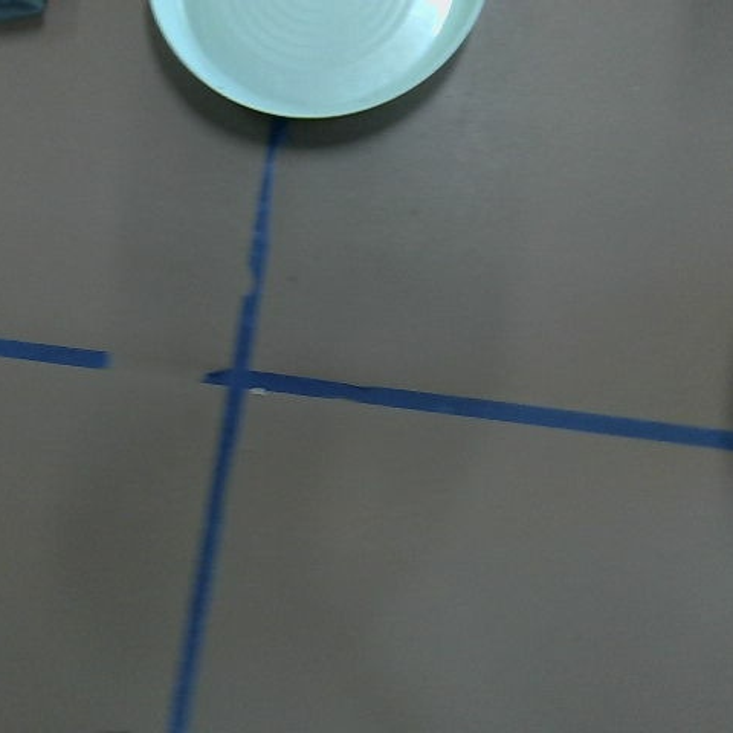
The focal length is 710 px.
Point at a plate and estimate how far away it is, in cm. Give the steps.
Pixel: (283, 57)
Edges: (180, 58), (448, 58)
Size in the image = 448 − 180 = 268 px
Real size ≈ 14.3 cm
Distance from the camera = focal length × real size / size in the image = 710 × 14.3 / 268 = 37.9 cm
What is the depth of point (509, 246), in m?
0.377
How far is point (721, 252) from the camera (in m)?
0.370
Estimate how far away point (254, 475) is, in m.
0.377
